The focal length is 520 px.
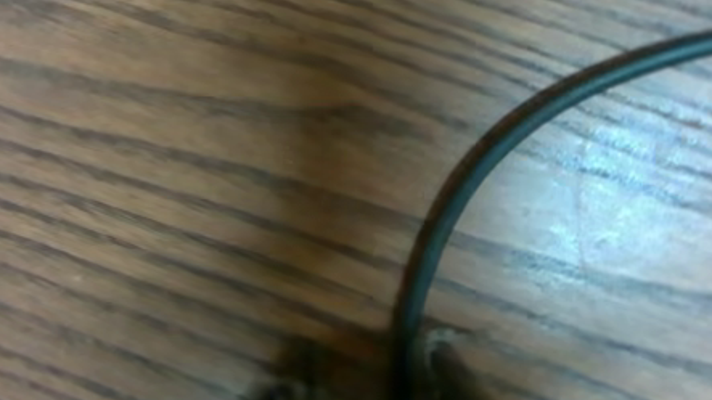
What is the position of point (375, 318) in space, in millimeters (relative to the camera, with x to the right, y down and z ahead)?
(4, 22, 100)

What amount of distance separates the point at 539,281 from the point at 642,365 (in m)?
0.024

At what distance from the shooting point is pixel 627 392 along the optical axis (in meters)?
0.094

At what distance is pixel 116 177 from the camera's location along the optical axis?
0.345 feet

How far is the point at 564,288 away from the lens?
94mm

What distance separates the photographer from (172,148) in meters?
0.103

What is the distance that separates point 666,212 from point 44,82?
0.400ft

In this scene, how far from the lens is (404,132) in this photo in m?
0.096

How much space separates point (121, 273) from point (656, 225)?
4.03 inches

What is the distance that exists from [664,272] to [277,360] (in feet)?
0.242

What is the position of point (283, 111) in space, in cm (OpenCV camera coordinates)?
(-1.4, -1.7, 9.9)

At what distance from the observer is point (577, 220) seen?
0.093m

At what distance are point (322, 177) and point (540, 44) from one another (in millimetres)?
47

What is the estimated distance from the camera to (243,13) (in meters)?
0.099

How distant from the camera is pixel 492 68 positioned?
0.306 ft

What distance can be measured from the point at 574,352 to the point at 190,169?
0.264 feet

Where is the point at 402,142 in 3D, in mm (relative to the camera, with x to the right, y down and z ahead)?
(9, -11, 97)

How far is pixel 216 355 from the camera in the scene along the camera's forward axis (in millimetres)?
105
